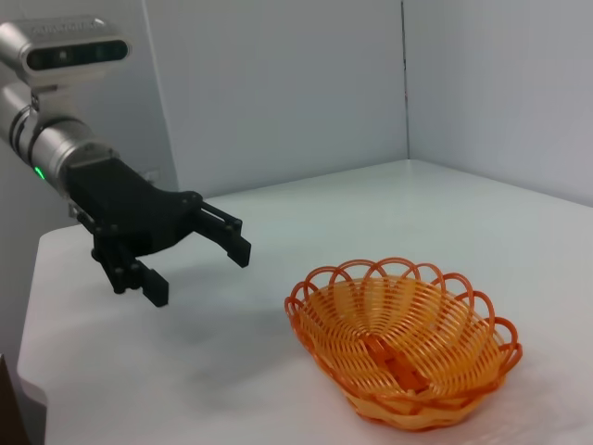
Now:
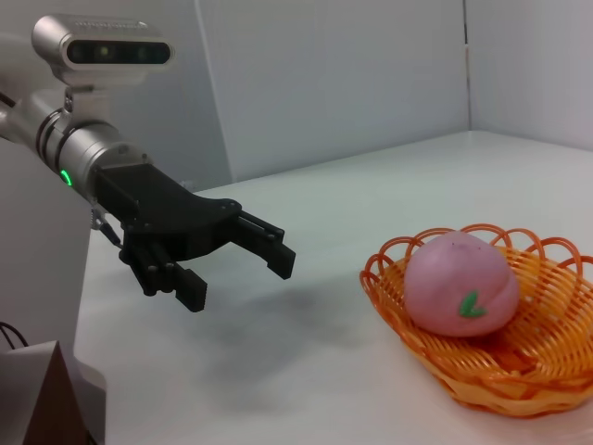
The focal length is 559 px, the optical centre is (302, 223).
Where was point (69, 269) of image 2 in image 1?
[15, 279]
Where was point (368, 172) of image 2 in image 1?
[311, 197]
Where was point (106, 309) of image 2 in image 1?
[50, 326]
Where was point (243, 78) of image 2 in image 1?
[195, 102]
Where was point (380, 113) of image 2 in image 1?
[325, 139]
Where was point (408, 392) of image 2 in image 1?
[321, 408]
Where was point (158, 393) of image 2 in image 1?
[97, 408]
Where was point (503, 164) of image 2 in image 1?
[433, 194]
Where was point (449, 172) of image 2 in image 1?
[384, 200]
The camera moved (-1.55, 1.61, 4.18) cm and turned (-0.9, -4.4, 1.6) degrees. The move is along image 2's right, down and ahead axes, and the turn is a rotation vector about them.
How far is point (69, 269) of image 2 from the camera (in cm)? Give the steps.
In image 1: (15, 279)
Lens distortion: small
With the camera's turn undone = (15, 279) rotated by (0.9, 4.4, -1.6) degrees = (69, 275)
Shift in y = 275 - 269 = 6 px, too small to triangulate
Depth ~ 118.8 cm
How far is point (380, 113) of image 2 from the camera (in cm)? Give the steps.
In image 1: (325, 139)
Lens distortion: small
With the camera's turn undone = (325, 139) rotated by (0.9, 4.4, -1.6) degrees = (366, 128)
Shift in y = 128 - 113 = 15 px
Pixels from centre = 128 - 223 = -95 px
Depth = (focal length * move down - pixels from centre * move ahead) / shift = (559 * 1.61 - (-95) * 4.18) / 15 = (899.99 - (-397.1)) / 15 = 1297.09 / 15 = 86.5 cm
